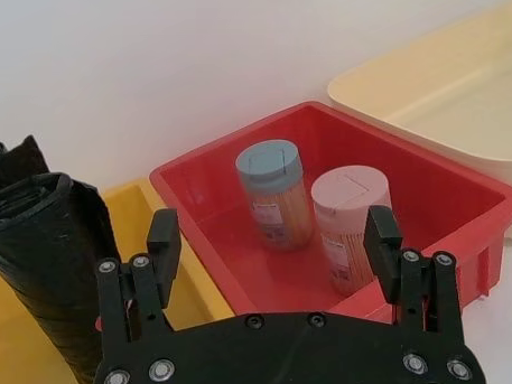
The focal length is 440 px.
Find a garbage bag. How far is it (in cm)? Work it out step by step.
Pixel: (48, 253)
Edges: (25, 305), (113, 239)
Size in pixels = sqrt((113 - 25)^2 + (305 - 239)^2) = 110 px
True size: about 5.0 cm
Distance = focal length * true size / size in pixels = 440 * 5.0 / 110 = 20.0 cm
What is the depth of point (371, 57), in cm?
52.5
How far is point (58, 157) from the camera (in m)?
0.405
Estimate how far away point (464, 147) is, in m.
0.433
